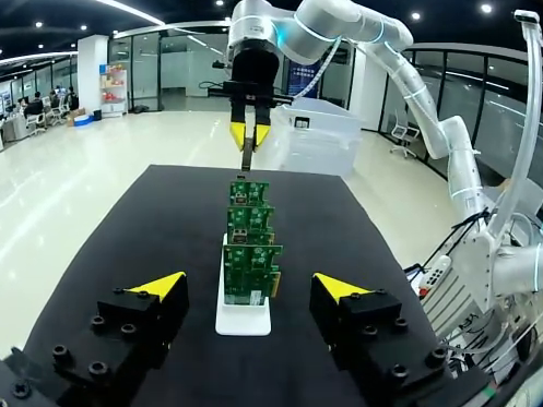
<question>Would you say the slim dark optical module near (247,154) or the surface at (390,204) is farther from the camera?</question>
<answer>surface at (390,204)</answer>
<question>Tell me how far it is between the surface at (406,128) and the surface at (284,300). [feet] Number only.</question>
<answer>16.0</answer>
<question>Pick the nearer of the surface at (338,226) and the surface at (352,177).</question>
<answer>surface at (338,226)</answer>
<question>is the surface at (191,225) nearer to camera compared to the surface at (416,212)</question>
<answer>yep</answer>
